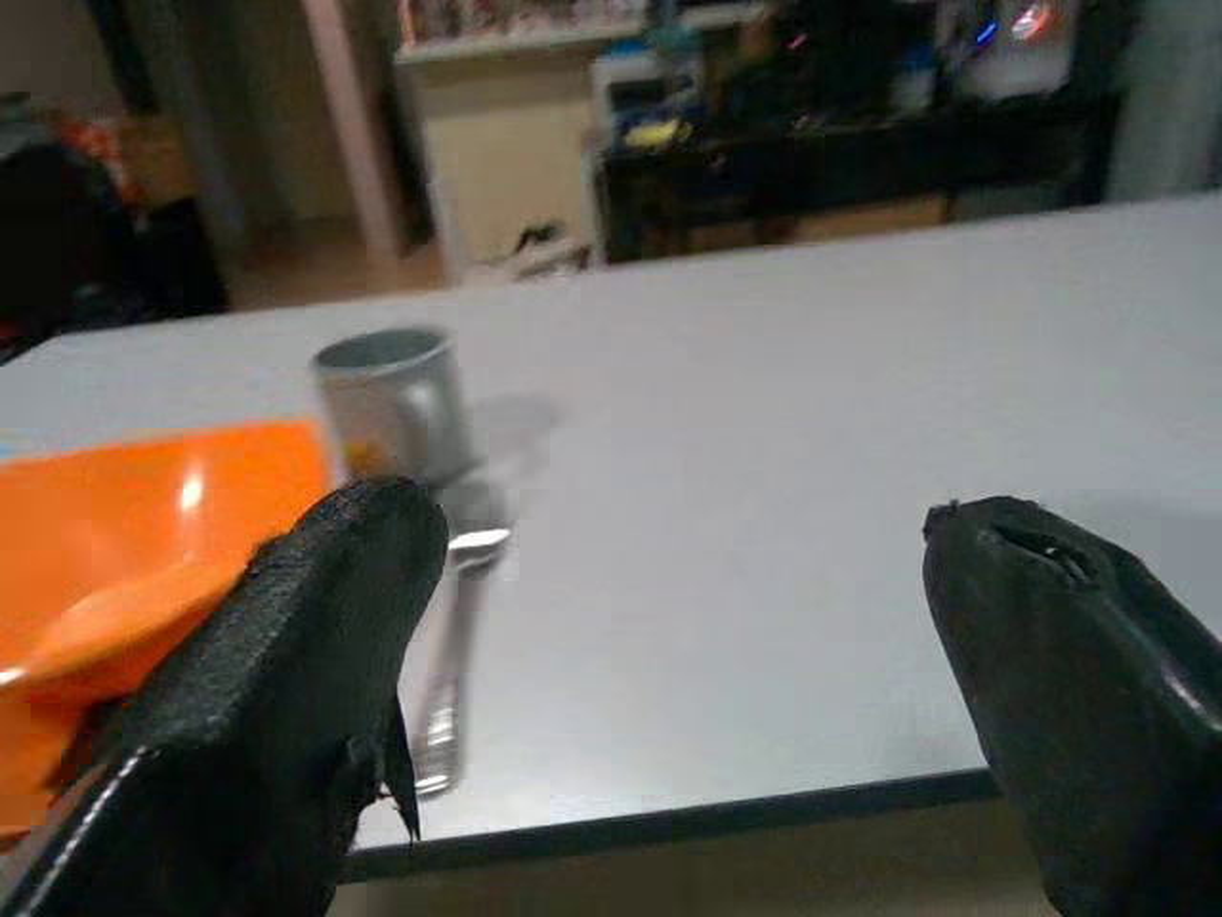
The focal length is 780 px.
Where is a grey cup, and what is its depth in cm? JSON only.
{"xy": [388, 383], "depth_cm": 40.6}
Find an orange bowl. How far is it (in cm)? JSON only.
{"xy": [125, 543], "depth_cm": 37.4}
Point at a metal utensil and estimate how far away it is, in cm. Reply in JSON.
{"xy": [472, 505], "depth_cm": 43.0}
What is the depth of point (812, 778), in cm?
25.2
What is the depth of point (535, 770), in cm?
26.6
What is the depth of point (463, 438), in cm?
46.6
